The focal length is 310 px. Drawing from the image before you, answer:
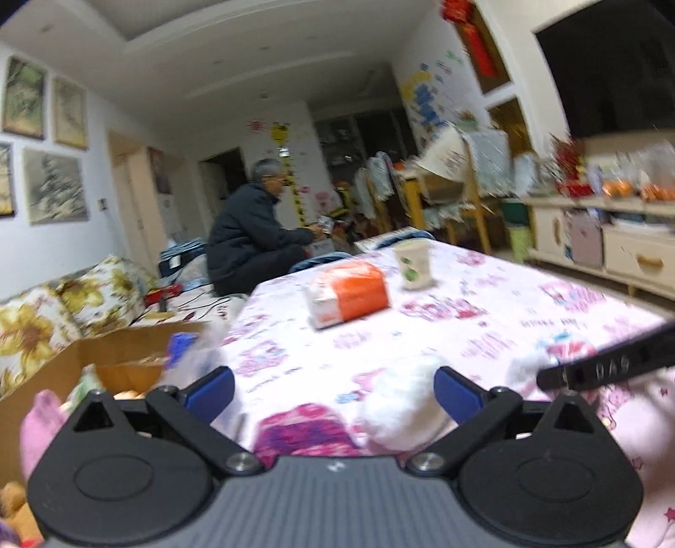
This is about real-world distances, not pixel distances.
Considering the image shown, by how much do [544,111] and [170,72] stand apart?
2766 mm

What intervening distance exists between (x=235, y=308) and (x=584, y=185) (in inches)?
63.18

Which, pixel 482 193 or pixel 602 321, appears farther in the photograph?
pixel 482 193

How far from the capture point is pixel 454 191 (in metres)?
1.854

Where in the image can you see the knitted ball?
[301, 428]

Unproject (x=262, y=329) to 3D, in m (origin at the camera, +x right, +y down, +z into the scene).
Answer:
(-0.122, 0.055, 0.517)

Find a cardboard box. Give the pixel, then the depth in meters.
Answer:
(114, 349), 0.265 meters

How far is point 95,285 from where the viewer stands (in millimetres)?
1062

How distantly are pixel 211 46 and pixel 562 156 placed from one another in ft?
8.362

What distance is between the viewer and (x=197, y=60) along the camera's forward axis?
1.878 meters

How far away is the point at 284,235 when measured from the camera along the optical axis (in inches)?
54.90

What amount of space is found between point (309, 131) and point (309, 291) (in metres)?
4.022

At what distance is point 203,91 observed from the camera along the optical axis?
8.142ft

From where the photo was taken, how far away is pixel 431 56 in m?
2.006

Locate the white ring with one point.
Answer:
[401, 406]

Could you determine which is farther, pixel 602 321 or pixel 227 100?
pixel 227 100

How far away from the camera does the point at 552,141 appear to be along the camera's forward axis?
4.226ft

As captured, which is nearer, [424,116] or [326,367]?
[326,367]

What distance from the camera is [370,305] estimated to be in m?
0.446

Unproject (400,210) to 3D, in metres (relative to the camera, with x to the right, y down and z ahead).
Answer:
(0.471, -0.625, 2.216)
